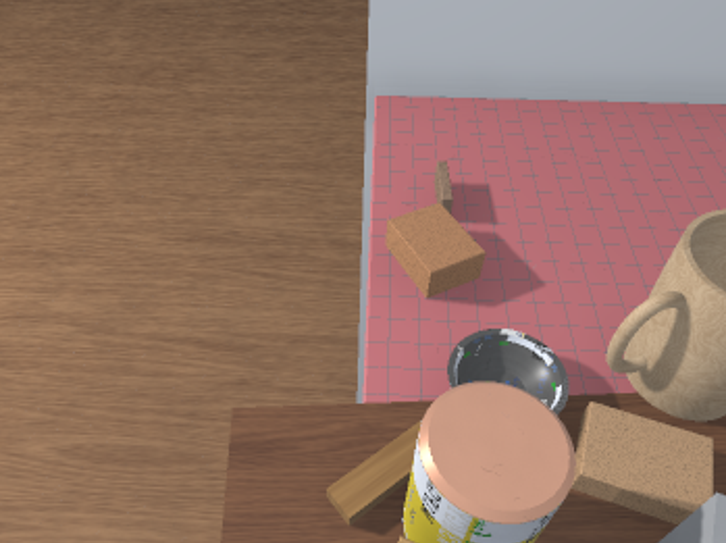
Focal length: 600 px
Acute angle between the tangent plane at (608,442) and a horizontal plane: 0 degrees
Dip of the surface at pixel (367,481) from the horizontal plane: 0 degrees
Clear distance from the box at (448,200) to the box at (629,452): 216 mm
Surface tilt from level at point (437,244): 0 degrees
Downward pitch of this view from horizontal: 46 degrees
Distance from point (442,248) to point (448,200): 70 mm
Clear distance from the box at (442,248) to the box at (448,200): 11 mm
